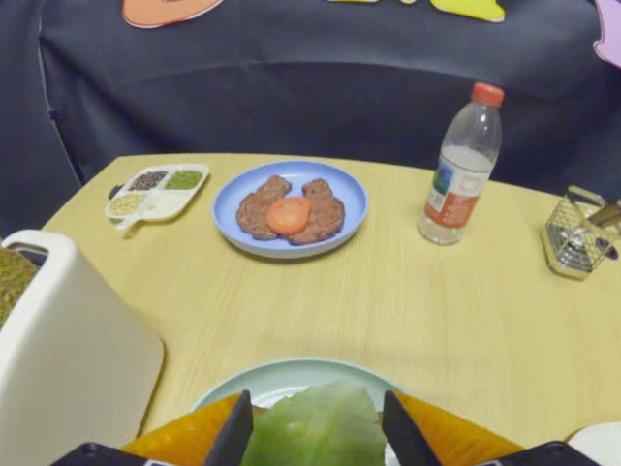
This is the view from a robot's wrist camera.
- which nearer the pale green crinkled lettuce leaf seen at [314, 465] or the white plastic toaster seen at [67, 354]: the pale green crinkled lettuce leaf
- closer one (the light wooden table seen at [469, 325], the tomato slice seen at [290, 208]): the light wooden table
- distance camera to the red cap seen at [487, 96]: 24 centimetres
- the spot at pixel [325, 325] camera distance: 29 centimetres
